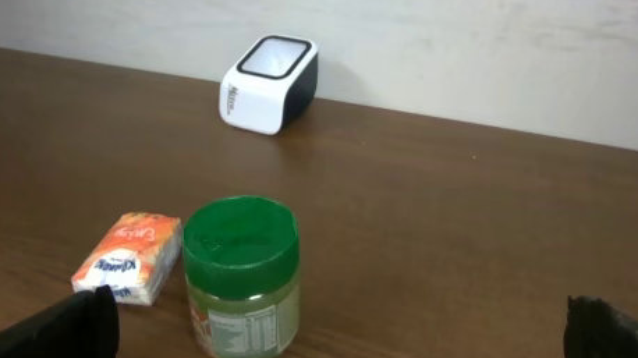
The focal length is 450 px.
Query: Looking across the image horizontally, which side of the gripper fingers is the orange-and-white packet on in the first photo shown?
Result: Left
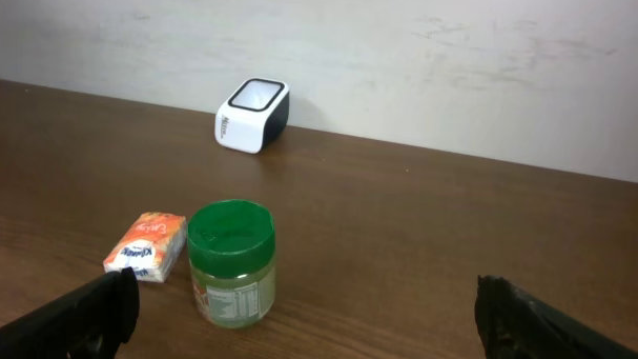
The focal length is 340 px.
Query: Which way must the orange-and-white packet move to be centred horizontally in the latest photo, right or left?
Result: Right
